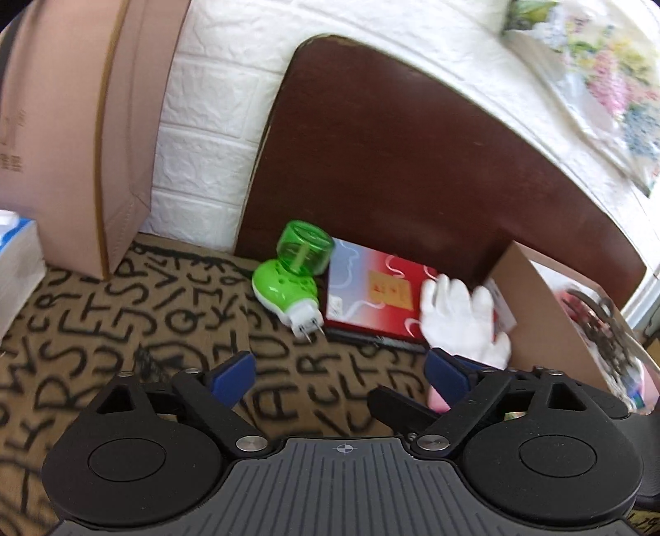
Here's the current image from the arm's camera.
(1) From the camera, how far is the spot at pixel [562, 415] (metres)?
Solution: 0.060 m
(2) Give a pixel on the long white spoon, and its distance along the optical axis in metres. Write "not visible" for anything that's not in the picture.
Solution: not visible
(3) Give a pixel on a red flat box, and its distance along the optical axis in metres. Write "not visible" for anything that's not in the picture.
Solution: [375, 297], 0.302 m
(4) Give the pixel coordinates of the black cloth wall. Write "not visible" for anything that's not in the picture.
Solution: not visible
